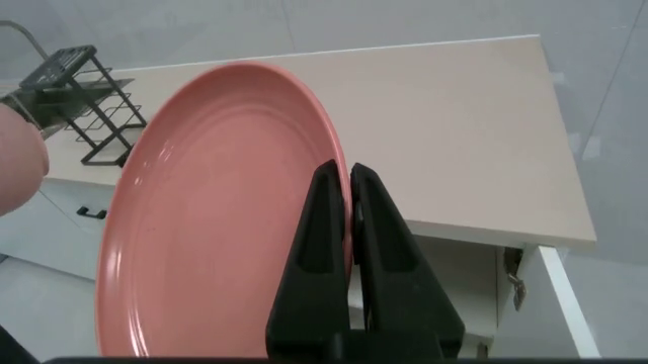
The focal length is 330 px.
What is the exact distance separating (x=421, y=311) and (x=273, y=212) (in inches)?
3.54

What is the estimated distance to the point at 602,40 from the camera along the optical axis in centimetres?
70.2

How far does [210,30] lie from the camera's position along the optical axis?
102.8 centimetres

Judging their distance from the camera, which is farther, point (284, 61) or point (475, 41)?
point (284, 61)

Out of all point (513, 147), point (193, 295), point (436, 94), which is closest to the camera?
point (193, 295)

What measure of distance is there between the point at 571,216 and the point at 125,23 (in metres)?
1.339

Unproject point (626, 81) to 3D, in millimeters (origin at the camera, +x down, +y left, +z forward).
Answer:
(-232, -706, 743)

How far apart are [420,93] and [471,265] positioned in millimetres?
396

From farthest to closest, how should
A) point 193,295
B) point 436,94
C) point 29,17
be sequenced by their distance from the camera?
point 29,17
point 436,94
point 193,295

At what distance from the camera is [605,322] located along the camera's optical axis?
0.947m

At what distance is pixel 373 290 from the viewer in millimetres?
74

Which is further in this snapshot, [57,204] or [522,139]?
[57,204]

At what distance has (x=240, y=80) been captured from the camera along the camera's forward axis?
0.159 metres

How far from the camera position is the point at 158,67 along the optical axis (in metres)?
1.207

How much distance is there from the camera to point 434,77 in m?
0.682

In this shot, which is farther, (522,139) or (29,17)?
(29,17)

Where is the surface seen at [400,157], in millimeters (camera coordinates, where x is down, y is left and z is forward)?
(-40, -130, 525)

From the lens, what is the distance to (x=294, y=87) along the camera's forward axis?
0.134 m

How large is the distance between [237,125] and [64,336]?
5.758ft

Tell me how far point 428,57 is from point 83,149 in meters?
0.889

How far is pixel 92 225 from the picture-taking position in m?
0.951

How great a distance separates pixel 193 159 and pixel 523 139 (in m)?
0.492

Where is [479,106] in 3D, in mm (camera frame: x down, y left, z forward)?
(-133, -282, 575)
